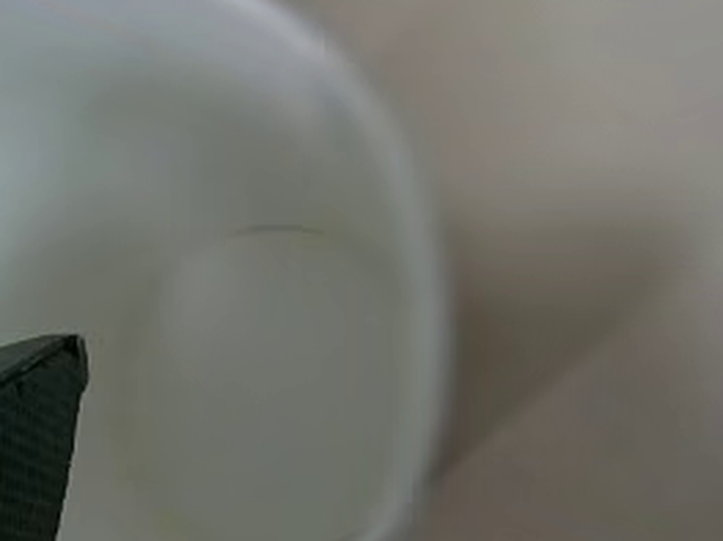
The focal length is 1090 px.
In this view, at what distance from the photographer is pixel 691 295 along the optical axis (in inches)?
6.74

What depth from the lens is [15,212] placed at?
0.158m

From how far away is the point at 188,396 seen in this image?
0.180m

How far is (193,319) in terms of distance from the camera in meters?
0.183

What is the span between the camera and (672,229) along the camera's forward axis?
0.573 ft

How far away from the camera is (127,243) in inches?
6.88

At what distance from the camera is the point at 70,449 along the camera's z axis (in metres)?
0.097
